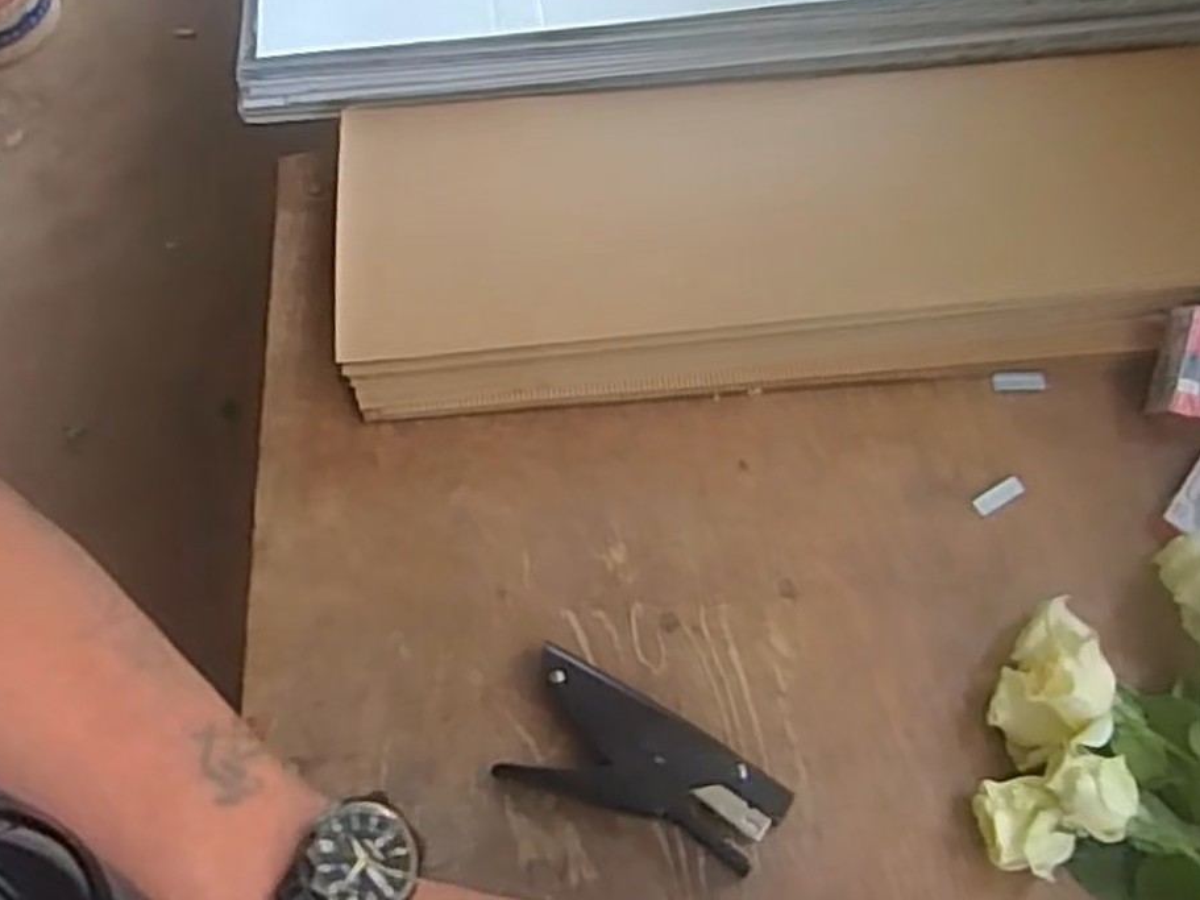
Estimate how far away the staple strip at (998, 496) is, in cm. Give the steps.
Opposite edges: (974, 511), (1021, 480)
Actual size ≈ 3.5 cm
Size in pixels = √((1021 - 974)² + (511 - 480)²) = 56 px
Focal length ≈ 1000 px
Depth = focal length · actual size / size in pixels = 1000 · 3.5 / 56 = 62.5 cm
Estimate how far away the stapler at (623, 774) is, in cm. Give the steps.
Opposite edges: (546, 694), (792, 799)
Actual size ≈ 14.4 cm
Size in pixels = √((792 - 546)² + (799 - 694)²) = 267 px
Depth = focal length · actual size / size in pixels = 1000 · 14.4 / 267 = 53.9 cm
